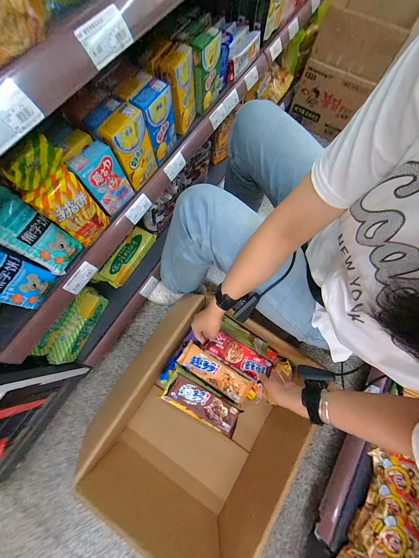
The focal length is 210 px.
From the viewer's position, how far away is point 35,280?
0.43 metres

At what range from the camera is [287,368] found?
0.72 m

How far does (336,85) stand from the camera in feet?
3.05

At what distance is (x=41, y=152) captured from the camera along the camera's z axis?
0.33 metres

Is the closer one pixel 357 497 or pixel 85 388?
pixel 357 497

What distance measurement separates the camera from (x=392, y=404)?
348mm

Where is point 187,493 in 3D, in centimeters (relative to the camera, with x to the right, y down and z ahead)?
(-6.7, 65.5, 63.5)

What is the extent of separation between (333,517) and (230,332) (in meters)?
0.60

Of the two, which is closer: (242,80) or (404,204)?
(404,204)

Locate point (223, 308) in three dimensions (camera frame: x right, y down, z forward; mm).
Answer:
(30, 63, 442)

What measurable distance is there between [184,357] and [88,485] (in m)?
0.37

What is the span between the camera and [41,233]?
16.12 inches

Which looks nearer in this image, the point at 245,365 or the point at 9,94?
the point at 9,94

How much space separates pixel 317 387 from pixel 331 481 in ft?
1.74

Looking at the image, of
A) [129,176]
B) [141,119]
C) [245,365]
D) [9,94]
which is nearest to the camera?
[9,94]

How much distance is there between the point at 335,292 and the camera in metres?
0.32

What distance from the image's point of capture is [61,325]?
64.8 cm

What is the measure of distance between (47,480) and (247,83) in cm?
150.1

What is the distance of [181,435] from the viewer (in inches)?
31.12

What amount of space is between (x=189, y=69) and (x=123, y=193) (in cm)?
33.3

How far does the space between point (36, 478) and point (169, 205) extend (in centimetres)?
102.4

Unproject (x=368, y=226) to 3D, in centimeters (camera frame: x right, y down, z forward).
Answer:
(18.4, -6.1, 24.1)

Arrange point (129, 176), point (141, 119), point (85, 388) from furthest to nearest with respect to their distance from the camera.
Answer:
1. point (85, 388)
2. point (129, 176)
3. point (141, 119)
